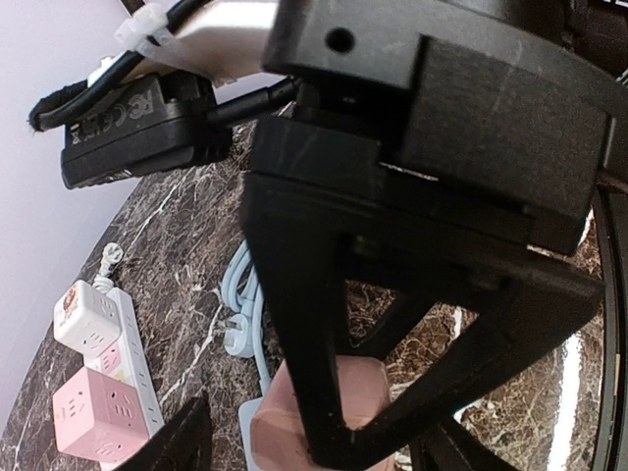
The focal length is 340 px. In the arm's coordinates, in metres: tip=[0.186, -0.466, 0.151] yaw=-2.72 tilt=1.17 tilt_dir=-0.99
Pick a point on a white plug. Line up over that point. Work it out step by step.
White plug: pixel (238, 336)
Where the gripper would land: (313, 415)
Error right in the image ≈ -0.111 m
Error up in the image ≈ 0.095 m
Image right, in the arm's axes = (cos(yaw), sin(yaw)) = (cos(-2.72), sin(-2.72)) = (-0.912, -0.409)
Image up, in the arm's axes = (-sin(yaw), cos(yaw)) = (0.409, -0.912)
Move = error right × image right + error up × image up = -0.111 × (-0.912, -0.409) + 0.095 × (0.409, -0.912) = (0.140, -0.041) m
Goal = tip + move = (0.186, -0.466) + (0.140, -0.041) = (0.326, -0.507) m
Length of the move = √(0.140² + (-0.041)²) = 0.146 m
Lined up already (within 0.02 m)? 0.146 ≥ 0.02, so no
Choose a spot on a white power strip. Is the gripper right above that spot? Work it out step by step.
White power strip: pixel (131, 372)
Where the gripper would land: (313, 415)
Error right in the image ≈ -0.233 m
Error up in the image ≈ 0.067 m
Image right, in the arm's axes = (cos(yaw), sin(yaw)) = (cos(-2.72), sin(-2.72)) = (-0.912, -0.409)
Image up, in the arm's axes = (-sin(yaw), cos(yaw)) = (0.409, -0.912)
Move = error right × image right + error up × image up = -0.233 × (-0.912, -0.409) + 0.067 × (0.409, -0.912) = (0.240, 0.034) m
Goal = tip + move = (0.186, -0.466) + (0.240, 0.034) = (0.426, -0.432) m
Length of the move = √(0.240² + 0.034²) = 0.242 m
Lined up (within 0.02 m)? 0.242 ≥ 0.02, so no
